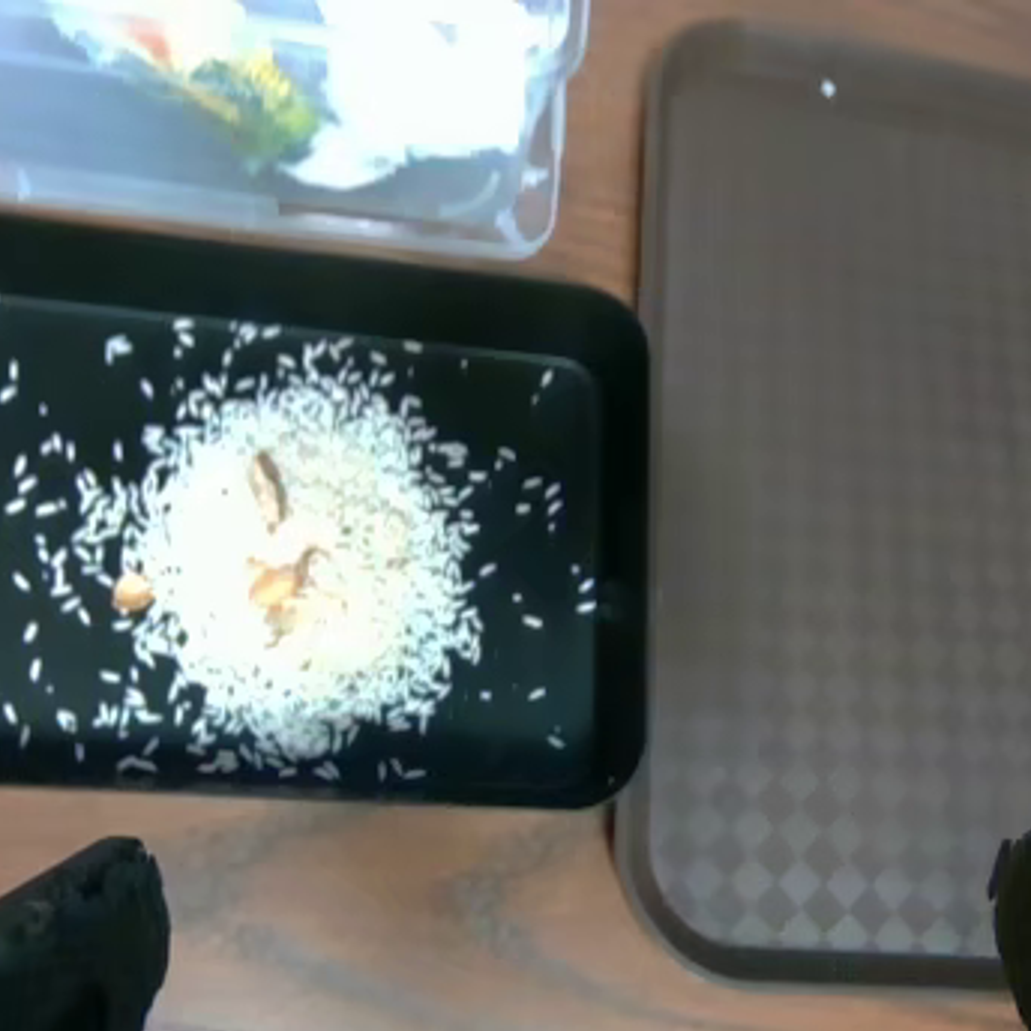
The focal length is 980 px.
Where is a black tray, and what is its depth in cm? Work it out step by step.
Pixel: (22, 286)
Edges: (166, 787), (191, 242)
Apparent span = sqrt((191 - 166)^2 + (787 - 242)^2) = 546 px
Real span ≈ 18.9 cm
Distance = focal length * real span / apparent span = 980 * 18.9 / 546 = 33.9 cm
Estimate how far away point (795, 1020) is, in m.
0.33
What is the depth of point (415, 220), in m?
0.39
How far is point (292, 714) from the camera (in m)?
0.33
